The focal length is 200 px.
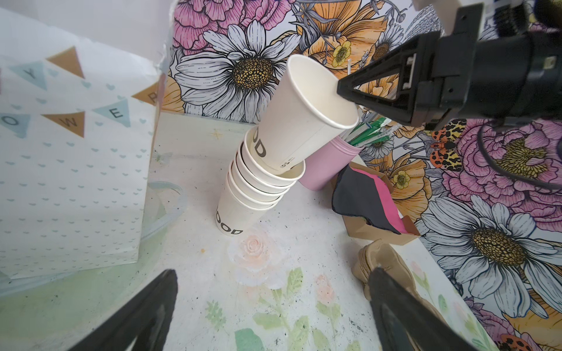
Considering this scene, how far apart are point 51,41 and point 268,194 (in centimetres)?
21.1

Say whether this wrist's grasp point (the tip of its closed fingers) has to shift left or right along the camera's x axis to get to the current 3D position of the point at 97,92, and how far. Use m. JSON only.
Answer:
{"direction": "left", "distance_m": 0.090}

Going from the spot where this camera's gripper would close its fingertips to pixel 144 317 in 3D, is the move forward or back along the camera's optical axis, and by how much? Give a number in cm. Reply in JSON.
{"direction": "back", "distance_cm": 2.3}

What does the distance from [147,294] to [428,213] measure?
2.810 feet

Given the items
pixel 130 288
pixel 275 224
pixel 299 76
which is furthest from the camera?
pixel 275 224

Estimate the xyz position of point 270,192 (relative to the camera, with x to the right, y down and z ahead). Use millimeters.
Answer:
(-7, 27, 254)

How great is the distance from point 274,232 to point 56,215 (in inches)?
11.91

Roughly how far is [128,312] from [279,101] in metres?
0.17

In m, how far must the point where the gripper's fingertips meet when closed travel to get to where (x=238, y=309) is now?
0.24

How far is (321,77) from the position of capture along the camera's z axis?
22.4cm

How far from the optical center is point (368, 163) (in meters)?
0.87

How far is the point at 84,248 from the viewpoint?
0.658 feet

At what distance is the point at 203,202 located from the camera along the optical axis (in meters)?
0.36

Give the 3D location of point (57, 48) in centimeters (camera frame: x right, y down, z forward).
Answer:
(-9.3, -4.8, 8.4)

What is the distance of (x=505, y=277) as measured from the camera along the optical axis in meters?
0.55

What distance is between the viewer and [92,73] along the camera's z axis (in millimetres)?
93

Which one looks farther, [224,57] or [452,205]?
[452,205]

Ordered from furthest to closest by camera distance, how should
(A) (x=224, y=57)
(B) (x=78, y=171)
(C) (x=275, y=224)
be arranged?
(A) (x=224, y=57) → (C) (x=275, y=224) → (B) (x=78, y=171)

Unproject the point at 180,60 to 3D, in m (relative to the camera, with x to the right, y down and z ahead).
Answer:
(-0.207, -0.226, 0.432)

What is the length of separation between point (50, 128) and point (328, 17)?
546 millimetres

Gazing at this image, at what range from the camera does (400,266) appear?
404mm

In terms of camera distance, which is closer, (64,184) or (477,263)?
(64,184)

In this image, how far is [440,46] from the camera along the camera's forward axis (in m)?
0.15

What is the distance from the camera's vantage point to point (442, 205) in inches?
25.98

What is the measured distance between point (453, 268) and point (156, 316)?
2.877 feet

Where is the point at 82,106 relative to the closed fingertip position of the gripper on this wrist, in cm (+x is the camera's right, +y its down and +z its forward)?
(-10.1, -8.1, 0.8)
